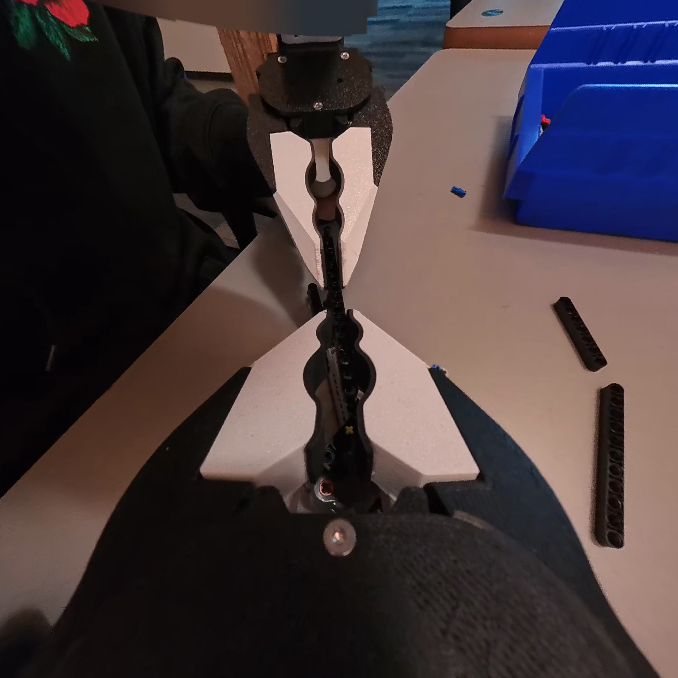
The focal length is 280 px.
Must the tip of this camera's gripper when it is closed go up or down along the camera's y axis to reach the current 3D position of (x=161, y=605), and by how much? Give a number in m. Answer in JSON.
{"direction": "down", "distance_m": 0.054}

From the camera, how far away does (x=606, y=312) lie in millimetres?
202

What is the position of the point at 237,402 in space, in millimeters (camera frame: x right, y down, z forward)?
(-29, 18, 81)

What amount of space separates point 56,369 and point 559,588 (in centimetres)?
28.7

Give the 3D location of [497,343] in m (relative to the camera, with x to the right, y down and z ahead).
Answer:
(0.111, 0.003, 0.200)

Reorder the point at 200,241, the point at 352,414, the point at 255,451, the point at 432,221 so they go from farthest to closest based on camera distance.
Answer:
1. the point at 200,241
2. the point at 432,221
3. the point at 352,414
4. the point at 255,451

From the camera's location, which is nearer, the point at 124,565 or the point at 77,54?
the point at 124,565

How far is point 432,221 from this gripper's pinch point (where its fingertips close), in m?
0.179

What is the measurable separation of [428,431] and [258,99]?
0.732ft

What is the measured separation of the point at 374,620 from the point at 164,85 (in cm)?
42.0

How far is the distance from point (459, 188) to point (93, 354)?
1.175 feet

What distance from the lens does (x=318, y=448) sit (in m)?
0.075

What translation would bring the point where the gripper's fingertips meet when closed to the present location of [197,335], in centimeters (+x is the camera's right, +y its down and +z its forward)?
(-11.8, 1.2, 8.3)

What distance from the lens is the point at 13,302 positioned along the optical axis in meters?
0.175

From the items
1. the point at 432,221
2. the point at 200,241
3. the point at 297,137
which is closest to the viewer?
the point at 297,137

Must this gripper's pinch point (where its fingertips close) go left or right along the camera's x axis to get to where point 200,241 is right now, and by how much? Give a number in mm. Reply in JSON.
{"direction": "left", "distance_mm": 149}

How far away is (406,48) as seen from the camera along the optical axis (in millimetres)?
2600

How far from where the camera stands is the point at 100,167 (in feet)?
0.666

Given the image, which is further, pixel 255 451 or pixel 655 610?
pixel 655 610

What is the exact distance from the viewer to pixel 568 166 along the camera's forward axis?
0.202 metres

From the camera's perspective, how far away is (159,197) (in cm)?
25.5

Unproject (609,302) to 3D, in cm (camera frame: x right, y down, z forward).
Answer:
(19.5, -2.7, 20.5)

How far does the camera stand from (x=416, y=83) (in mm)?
442

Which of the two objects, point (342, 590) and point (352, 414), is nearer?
point (342, 590)

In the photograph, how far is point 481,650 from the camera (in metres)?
0.038

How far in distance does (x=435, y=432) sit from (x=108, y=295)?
261mm

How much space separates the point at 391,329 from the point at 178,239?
0.231 m
